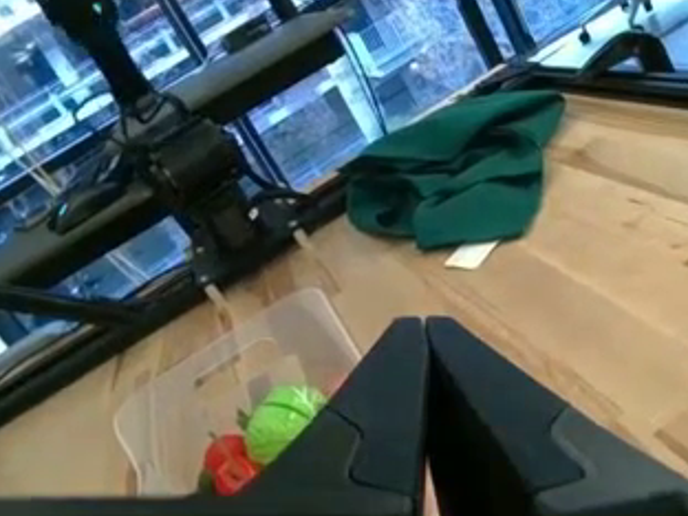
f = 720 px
Operator: Of the surface at (x=221, y=274) and the surface at (x=596, y=349), which has the smaller depth?
Robot: The surface at (x=596, y=349).
Operator: what depth is the surface at (x=607, y=58) at
Robot: About 0.697 meters.
Operator: Can you measure the surface at (x=607, y=58) to the surface at (x=47, y=69)?
Robot: About 3.184 meters.
Operator: How far back from the lens is the surface at (x=47, y=69)?
Robot: About 3.327 meters.
Operator: Between the surface at (x=534, y=371) and the surface at (x=464, y=115), which is at greater depth?
Robot: The surface at (x=464, y=115).
Operator: Would you say the surface at (x=364, y=102) sits under 7 meters away from the camera? Yes or no?
Robot: Yes.
Operator: Estimate the true distance between the surface at (x=464, y=115) and the surface at (x=221, y=274).
Robot: About 0.298 meters.
